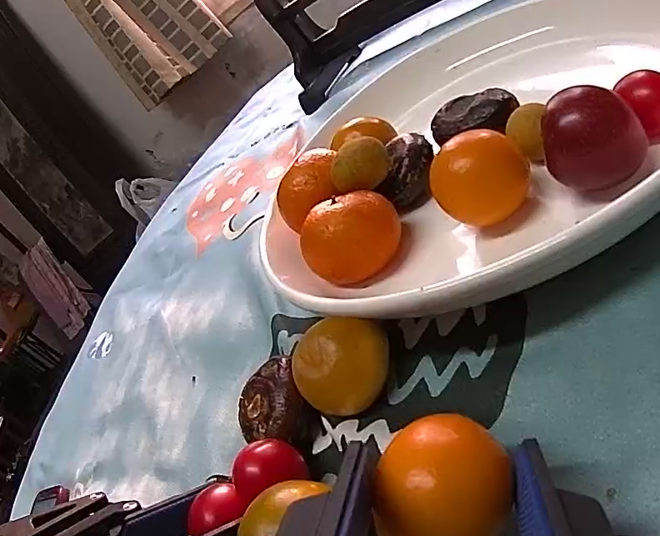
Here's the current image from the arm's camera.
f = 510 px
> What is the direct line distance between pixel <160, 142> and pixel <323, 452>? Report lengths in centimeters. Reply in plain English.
Estimated: 163.2 centimeters.
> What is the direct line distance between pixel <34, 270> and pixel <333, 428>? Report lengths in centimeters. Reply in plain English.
Estimated: 209.9 centimeters.
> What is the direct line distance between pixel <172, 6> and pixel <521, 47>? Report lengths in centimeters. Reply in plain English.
Estimated: 114.0 centimeters.
